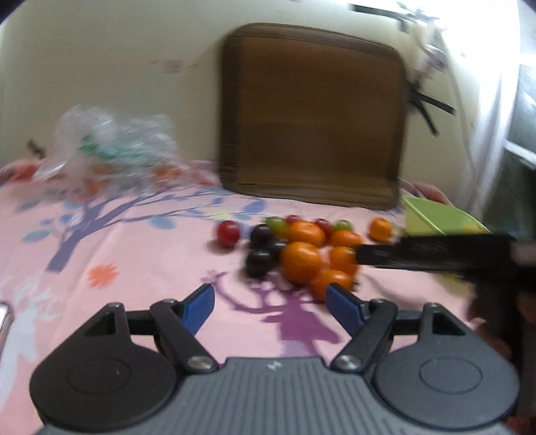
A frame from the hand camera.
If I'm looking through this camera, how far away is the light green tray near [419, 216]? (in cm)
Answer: 30.5 centimetres
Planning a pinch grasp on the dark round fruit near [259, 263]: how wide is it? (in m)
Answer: 0.026 metres
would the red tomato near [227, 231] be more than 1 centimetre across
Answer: Yes
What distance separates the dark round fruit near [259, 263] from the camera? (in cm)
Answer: 22.3 centimetres
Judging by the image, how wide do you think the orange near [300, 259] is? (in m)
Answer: 0.039 metres
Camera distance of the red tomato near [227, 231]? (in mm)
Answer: 253 millimetres
